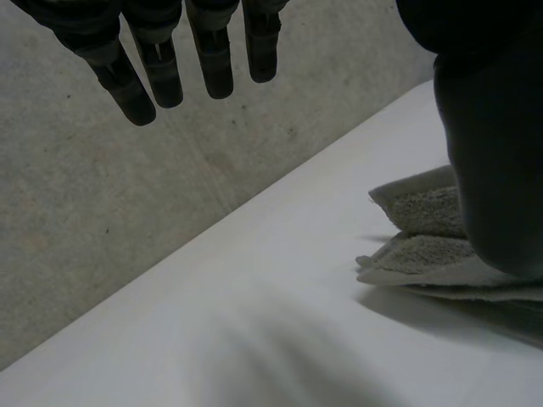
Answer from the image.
[INFO] camera-to-point <204, 323> distance: 360 mm
[INFO] depth at point <111, 324>: 476 mm
[INFO] estimated depth of point <26, 130>: 513 mm
